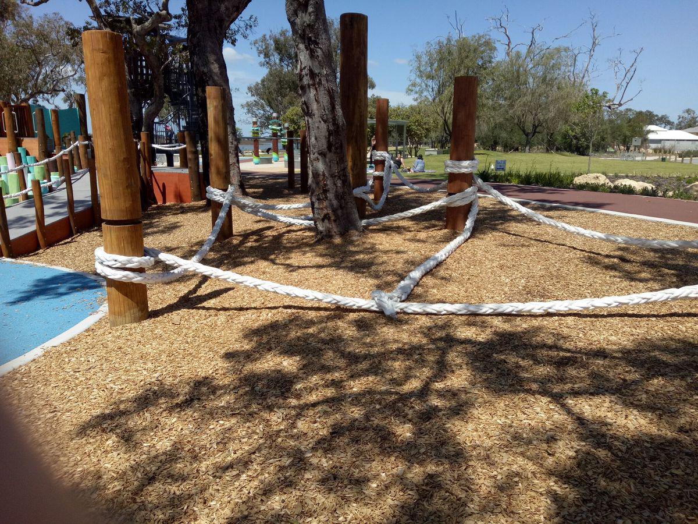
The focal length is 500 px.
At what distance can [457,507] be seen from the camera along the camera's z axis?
79.6 inches

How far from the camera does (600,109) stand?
73.4 feet

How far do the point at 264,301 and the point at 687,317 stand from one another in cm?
330

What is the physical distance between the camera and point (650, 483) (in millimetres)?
2078

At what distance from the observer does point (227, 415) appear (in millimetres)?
2713

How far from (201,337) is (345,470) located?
6.04 feet

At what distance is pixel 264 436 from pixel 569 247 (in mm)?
4179

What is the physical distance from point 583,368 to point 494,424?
0.85m

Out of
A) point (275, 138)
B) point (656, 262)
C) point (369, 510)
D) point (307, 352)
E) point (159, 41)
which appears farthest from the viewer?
point (275, 138)

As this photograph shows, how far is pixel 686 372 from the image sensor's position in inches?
113

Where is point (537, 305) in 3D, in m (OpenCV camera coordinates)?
(1.36, 0.32, 3.58)

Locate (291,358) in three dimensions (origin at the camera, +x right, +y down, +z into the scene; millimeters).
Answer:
(-377, 638, 3266)

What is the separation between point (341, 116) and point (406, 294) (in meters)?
2.52

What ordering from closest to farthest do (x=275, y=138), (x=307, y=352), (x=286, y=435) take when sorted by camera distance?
1. (x=286, y=435)
2. (x=307, y=352)
3. (x=275, y=138)

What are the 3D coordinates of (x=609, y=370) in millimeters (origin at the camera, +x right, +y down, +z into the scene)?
(1549, 644, 2945)

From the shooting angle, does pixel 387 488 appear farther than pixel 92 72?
No

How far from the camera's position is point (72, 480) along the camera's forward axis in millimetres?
2344

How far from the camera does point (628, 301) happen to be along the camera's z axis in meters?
3.50

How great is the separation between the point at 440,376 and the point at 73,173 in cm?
1132

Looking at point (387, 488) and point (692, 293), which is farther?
point (692, 293)

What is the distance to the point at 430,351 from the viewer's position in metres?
3.27

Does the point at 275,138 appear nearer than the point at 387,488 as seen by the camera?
No

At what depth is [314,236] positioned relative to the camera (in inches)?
238
